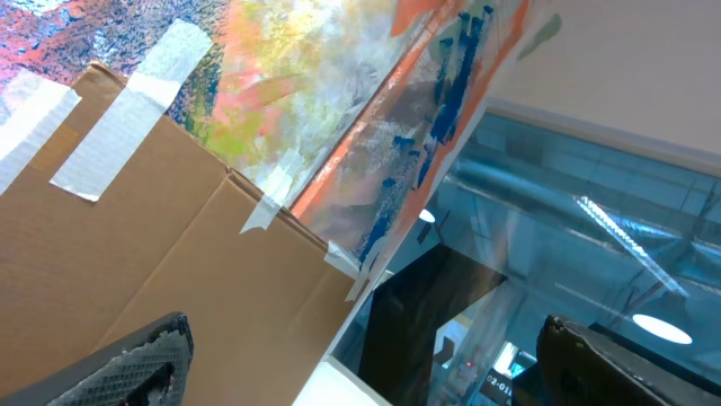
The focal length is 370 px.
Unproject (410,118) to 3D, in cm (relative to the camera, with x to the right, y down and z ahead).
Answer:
(11.2, -19.9, 85.6)

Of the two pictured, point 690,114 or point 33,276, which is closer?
point 33,276

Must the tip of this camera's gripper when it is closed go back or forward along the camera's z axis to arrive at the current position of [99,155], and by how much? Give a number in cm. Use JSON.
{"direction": "forward", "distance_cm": 31.3}

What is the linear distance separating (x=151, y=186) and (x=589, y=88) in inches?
42.31

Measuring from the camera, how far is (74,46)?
1.198ft

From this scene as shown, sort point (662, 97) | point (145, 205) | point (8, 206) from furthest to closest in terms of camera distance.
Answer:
point (662, 97)
point (145, 205)
point (8, 206)

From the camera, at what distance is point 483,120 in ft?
3.76

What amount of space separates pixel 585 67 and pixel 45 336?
4.179 ft

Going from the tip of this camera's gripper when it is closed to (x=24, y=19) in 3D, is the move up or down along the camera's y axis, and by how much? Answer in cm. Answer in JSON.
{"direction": "up", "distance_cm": 20.3}

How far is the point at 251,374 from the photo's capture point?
0.77m

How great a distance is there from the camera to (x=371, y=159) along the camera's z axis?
80.3 centimetres

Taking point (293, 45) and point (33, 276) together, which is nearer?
point (33, 276)

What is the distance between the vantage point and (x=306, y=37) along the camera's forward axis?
55.8 cm

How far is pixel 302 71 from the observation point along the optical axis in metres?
0.57

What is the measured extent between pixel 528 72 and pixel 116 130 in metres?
1.07

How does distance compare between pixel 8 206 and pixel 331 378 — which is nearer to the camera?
pixel 8 206

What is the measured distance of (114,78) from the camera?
39.5cm

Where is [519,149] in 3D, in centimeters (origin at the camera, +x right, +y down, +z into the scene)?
(46.0, -15.9, 106.6)

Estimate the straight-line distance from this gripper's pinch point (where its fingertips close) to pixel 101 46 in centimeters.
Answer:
44.2

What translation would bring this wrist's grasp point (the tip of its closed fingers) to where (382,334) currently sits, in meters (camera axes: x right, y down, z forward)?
(0.055, 0.321, 0.900)

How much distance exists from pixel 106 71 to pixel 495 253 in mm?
918

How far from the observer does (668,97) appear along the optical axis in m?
0.90

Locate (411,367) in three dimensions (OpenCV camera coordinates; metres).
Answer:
(0.127, 0.420, 0.940)

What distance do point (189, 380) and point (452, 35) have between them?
90.3 cm

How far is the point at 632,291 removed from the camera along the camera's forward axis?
2.784 feet

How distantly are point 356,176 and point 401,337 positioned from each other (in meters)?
0.47

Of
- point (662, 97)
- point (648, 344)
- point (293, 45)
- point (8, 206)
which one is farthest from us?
point (662, 97)
